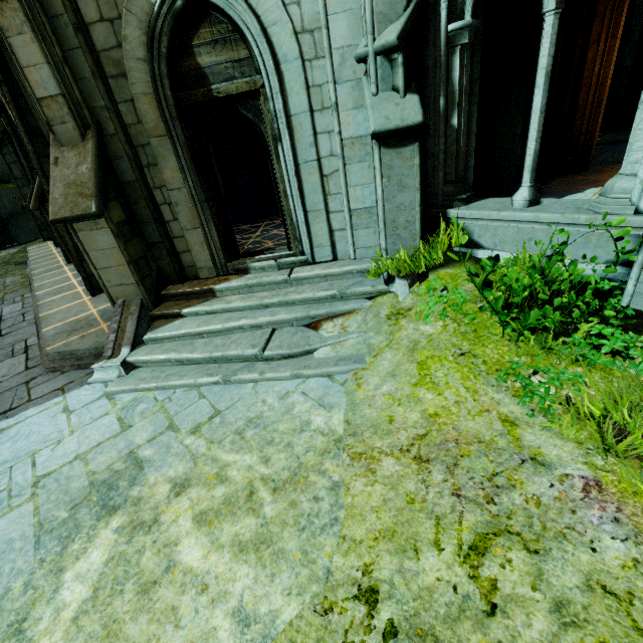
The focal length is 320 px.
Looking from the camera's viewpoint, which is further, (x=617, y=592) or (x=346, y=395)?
(x=346, y=395)

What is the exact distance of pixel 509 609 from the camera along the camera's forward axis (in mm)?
1676

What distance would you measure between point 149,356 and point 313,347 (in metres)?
2.59

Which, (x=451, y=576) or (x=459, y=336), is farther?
(x=459, y=336)

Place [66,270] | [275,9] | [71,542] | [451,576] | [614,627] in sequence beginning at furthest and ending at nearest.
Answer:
[66,270]
[275,9]
[71,542]
[451,576]
[614,627]

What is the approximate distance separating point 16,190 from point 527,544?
46.0m

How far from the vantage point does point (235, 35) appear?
14.4ft

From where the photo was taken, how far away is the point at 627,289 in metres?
3.28

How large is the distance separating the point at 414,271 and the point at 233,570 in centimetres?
372

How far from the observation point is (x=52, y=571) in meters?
2.65

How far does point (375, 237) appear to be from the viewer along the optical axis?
5.53 m

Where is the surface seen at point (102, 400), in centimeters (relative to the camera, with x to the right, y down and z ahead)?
(-310, 112, 455)

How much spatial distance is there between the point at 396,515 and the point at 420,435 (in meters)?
0.74

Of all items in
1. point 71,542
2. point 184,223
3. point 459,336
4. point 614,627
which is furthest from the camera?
point 184,223

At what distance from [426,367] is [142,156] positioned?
533cm

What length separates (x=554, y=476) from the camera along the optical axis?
7.20 feet

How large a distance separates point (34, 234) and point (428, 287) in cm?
4305

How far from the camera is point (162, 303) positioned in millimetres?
5902

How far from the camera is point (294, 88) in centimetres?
455

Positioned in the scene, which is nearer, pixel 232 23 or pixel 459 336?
pixel 459 336

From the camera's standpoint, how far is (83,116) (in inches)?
184

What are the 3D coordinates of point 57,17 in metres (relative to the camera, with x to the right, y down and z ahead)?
(-3.50, -4.03, 4.26)

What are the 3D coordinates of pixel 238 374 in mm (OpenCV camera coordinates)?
(-1140, 725, 4422)
